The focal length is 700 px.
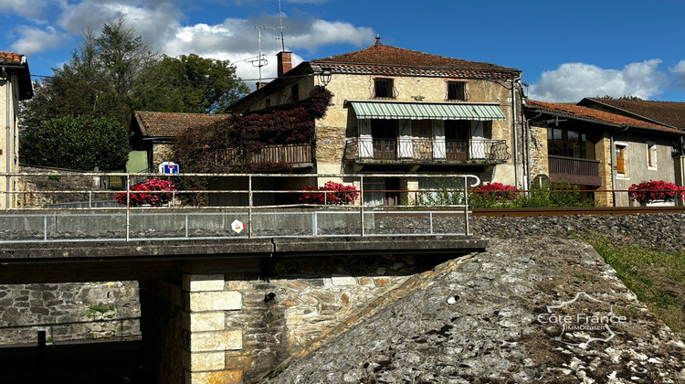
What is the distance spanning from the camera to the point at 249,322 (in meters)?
11.5

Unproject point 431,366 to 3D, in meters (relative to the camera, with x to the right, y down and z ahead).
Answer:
(1.21, 2.37, 9.55)

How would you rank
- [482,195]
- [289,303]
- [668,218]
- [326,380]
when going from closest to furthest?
[326,380] → [289,303] → [668,218] → [482,195]

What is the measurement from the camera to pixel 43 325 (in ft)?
70.1

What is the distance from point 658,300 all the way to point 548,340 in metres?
2.63

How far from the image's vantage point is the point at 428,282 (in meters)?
11.9

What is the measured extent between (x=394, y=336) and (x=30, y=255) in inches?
214

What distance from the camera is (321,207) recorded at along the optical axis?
13133 millimetres

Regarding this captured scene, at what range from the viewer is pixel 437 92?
3019cm

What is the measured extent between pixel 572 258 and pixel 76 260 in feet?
27.4

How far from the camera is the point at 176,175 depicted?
10.9 m

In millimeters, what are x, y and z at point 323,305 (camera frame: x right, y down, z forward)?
(-317, 1926, 11875)

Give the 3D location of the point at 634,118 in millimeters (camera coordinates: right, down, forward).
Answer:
(15597, -3930, 37469)

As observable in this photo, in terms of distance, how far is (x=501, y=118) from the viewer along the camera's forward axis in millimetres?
29984

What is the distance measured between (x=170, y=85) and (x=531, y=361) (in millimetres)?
46477

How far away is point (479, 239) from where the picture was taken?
12.4 m

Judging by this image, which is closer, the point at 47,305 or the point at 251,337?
the point at 251,337

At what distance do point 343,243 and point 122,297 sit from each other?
13.2m

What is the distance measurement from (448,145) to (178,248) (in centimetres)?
2110

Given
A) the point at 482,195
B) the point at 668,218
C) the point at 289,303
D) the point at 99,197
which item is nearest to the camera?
the point at 289,303

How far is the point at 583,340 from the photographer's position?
9789 millimetres

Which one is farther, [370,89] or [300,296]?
[370,89]

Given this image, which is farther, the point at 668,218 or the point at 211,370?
the point at 668,218
